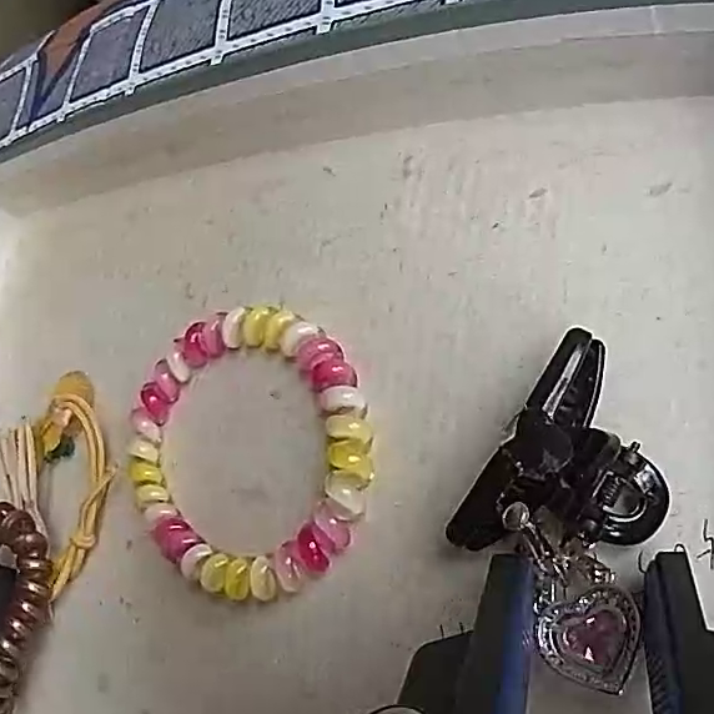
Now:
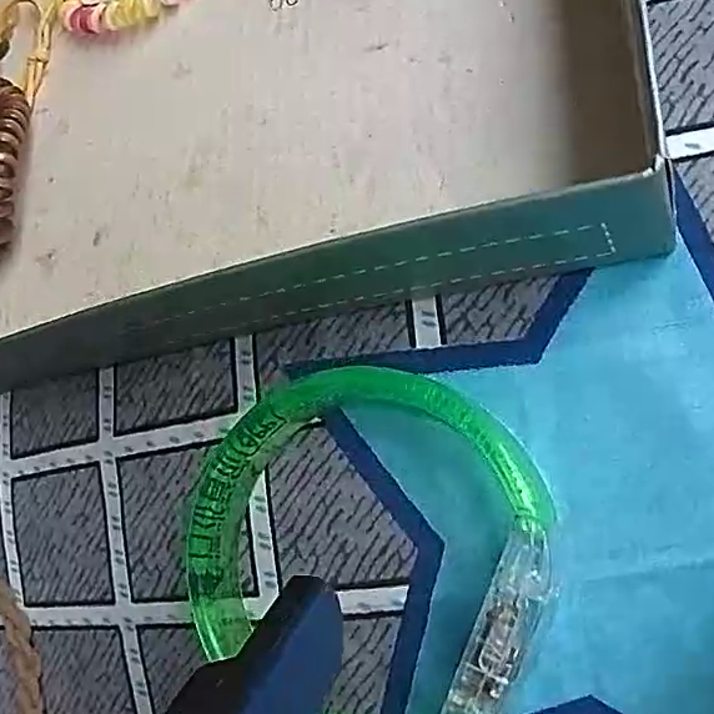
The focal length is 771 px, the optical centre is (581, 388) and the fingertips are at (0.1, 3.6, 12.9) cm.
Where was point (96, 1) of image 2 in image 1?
[188, 524]
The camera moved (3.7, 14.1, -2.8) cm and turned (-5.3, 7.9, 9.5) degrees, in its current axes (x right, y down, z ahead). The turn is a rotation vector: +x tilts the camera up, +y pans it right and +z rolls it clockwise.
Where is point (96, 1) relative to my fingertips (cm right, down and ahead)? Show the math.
Match in image 1: (188, 524)
Lens distortion: too large to triangulate
Estimated depth ≈ 18.1 cm
Right of the camera ≈ -15.0 cm
Down from the camera ≈ -12.0 cm
Offset = (right, down, depth) - fingertips = (-15.0, -12.0, 18.1) - (0.1, 3.6, 12.9) = (-15.1, -15.6, 5.2) cm
If I closed now, would that point be between the fingertips? no
